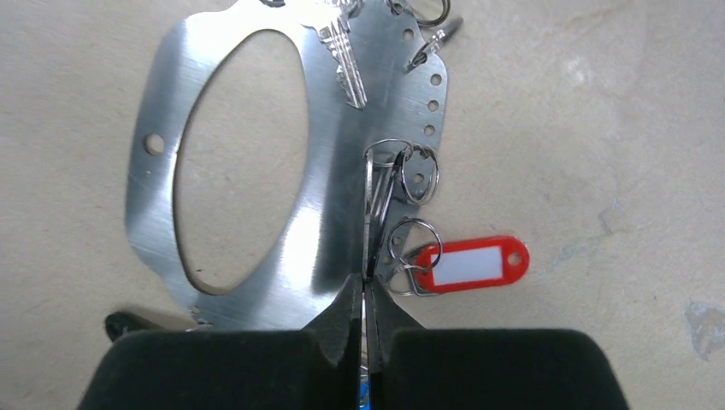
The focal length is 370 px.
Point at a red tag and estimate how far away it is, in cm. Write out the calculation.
Pixel: (484, 262)
Opposite edges: (468, 240), (475, 288)
Size in the image = √((475 − 468)² + (288 − 240)²) = 49 px
Physical size ≈ 2.2 cm
Depth = focal length × physical size ÷ size in the image = 370 × 2.2 ÷ 49 = 16.6 cm
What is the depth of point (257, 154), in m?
0.153
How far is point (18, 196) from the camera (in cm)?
15.9
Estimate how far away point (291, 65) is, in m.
0.143
